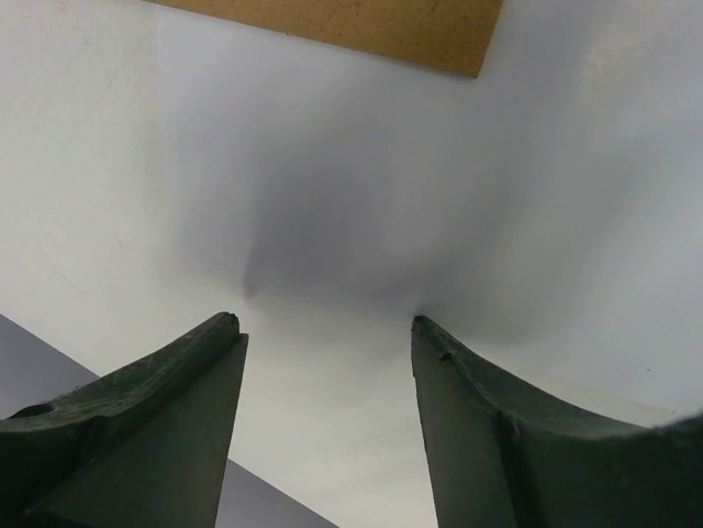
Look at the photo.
What's the range from the camera to the surface at (38, 282)?
(1) 0.32m
(2) 0.18m
(2)
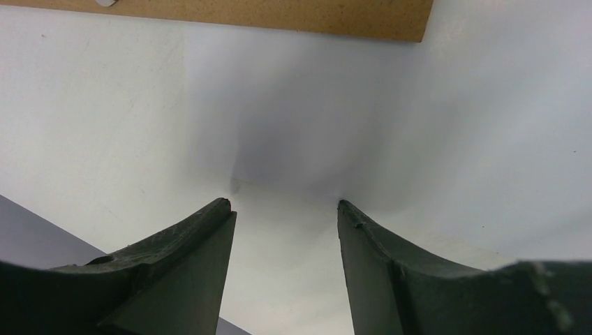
What's the range from the camera to the surface at (34, 151)?
(1) 0.17m
(2) 0.11m
(3) 0.25m
(1)
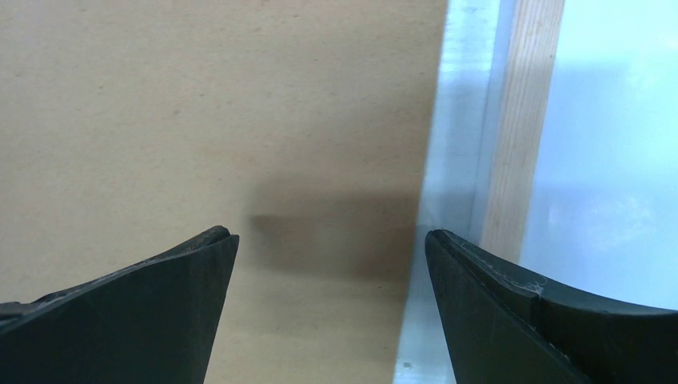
What's the range from the camera to the surface at (289, 318)?
(1) 0.26m
(2) 0.17m
(3) 0.12m
(4) 0.37m
(2)
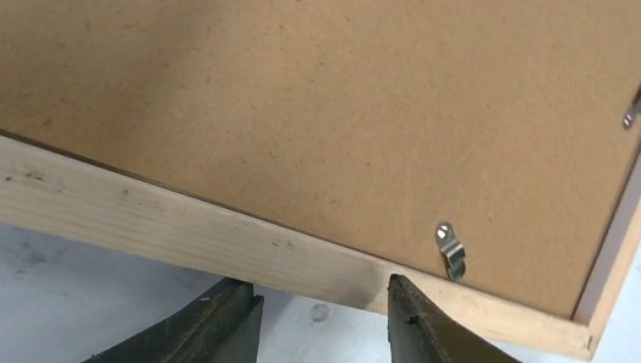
What's the range from the camera to the surface at (283, 253)?
(1) 0.14m
(2) 0.08m
(1)
